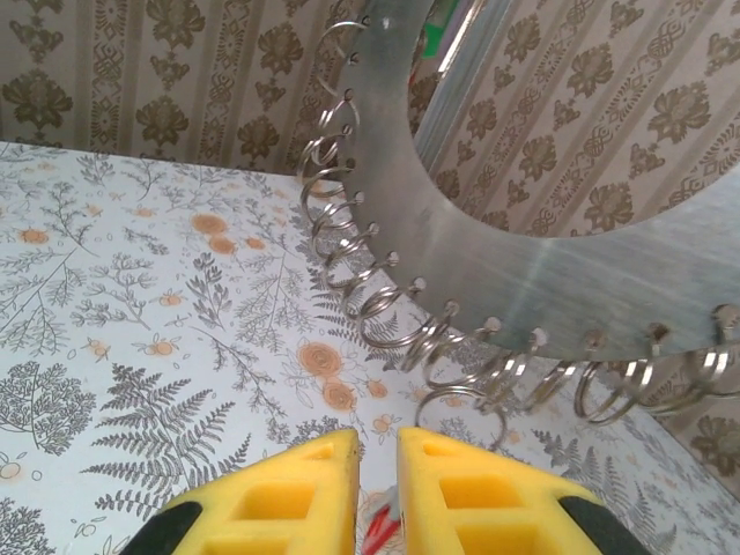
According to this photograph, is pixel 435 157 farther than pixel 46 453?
Yes

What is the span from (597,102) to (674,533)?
0.525m

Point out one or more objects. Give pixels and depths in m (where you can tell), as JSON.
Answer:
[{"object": "keyring", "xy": [555, 150]}, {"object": "small red key", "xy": [379, 532], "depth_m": 0.300}]

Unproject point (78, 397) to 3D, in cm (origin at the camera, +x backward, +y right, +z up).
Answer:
(-29.7, -19.6, -8.0)

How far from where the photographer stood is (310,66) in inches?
26.91

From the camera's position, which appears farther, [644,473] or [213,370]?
[644,473]

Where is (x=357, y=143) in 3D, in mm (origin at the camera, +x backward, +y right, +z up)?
(-135, -5, 40)

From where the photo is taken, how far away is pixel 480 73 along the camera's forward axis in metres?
0.789

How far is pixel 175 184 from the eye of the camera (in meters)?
0.550

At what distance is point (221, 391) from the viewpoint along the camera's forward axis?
0.342 m

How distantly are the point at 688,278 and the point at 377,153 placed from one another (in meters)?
0.083

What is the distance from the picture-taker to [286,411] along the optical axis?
0.350 m

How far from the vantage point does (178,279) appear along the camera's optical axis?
0.421 m

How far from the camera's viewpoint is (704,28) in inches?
20.54

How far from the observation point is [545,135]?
68.9 cm

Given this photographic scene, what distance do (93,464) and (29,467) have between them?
3.1cm

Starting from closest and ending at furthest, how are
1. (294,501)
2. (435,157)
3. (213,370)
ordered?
1. (294,501)
2. (213,370)
3. (435,157)

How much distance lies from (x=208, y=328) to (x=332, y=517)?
0.354 meters
